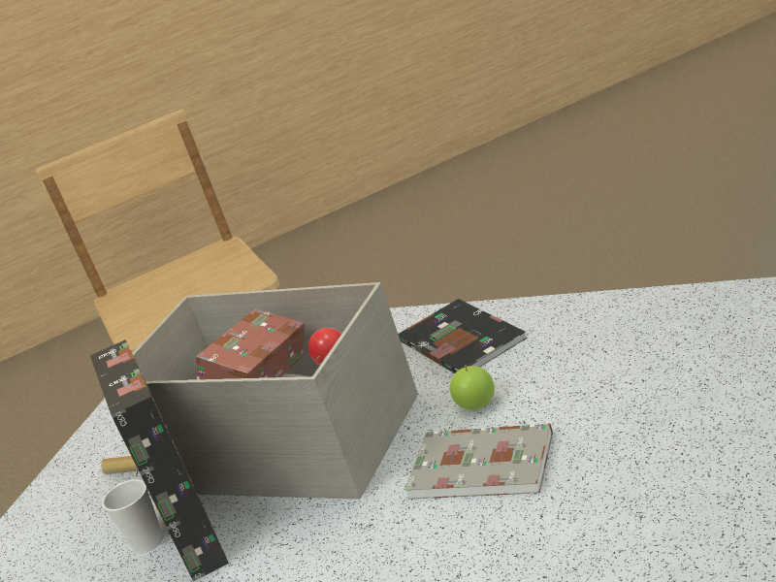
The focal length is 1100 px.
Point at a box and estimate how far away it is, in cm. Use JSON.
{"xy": [157, 460], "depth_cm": 149.6}
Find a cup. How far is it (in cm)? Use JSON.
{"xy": [134, 515], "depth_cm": 163.6}
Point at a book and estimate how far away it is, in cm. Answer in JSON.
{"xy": [462, 337], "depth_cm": 193.4}
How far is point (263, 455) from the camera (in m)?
1.66
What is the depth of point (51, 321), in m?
4.01
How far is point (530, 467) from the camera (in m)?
1.56
